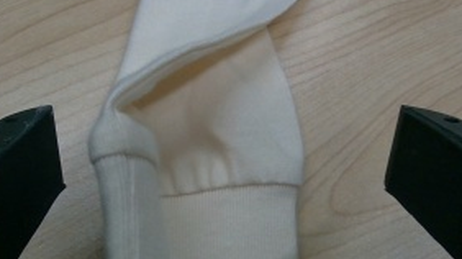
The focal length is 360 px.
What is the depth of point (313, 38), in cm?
15.1
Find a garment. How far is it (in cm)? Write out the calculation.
Pixel: (197, 154)
Opposite edges: (105, 104), (297, 124)
Size in the image = sqrt((297 - 105)^2 + (124 - 104)^2) = 193 px
Real size: about 7.1 cm
Distance = focal length * real size / size in the image = 360 * 7.1 / 193 = 13.2 cm
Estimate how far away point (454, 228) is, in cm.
7.1
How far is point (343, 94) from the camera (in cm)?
13.8
